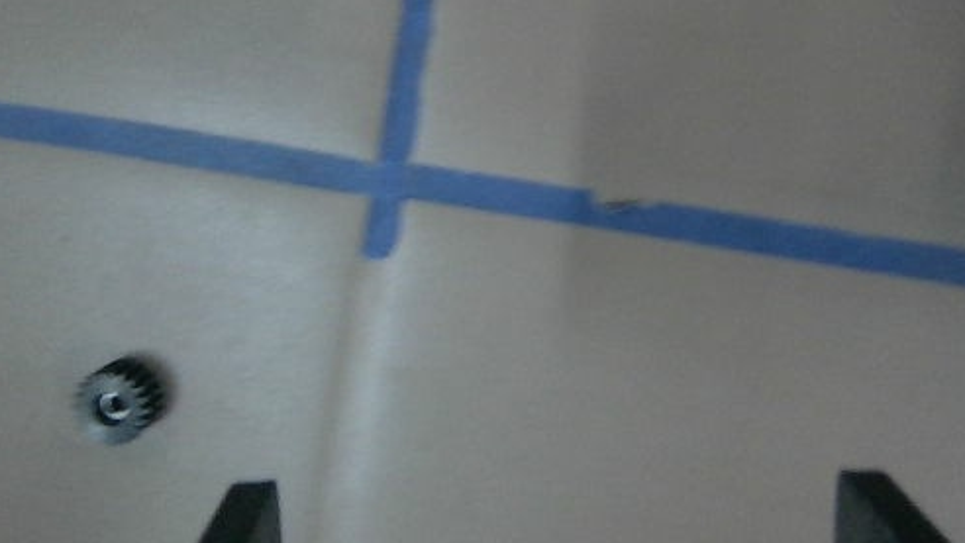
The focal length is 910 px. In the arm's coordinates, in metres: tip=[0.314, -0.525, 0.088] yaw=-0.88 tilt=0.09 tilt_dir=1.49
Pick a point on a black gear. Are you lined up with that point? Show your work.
Black gear: at (120, 400)
Spot straight below the gripper: (551, 360)
Gap right in the image ≈ -0.122 m
Gap up in the image ≈ -0.012 m
Image right, in the arm's axes = (cos(yaw), sin(yaw)) = (cos(-0.88), sin(-0.88)) = (0.637, -0.771)
Image up, in the arm's axes = (-sin(yaw), cos(yaw)) = (0.771, 0.637)
Move = gap right × image right + gap up × image up = -0.122 × (0.637, -0.771) + (-0.012) × (0.771, 0.637) = (-0.087, 0.086) m
Target = tip + move = (0.314, -0.525) + (-0.087, 0.086) = (0.227, -0.439) m
Distance to move = √((-0.087)² + 0.086²) = 0.122 m
Lined up (within 0.02 m)? 0.122 ≥ 0.02, so no
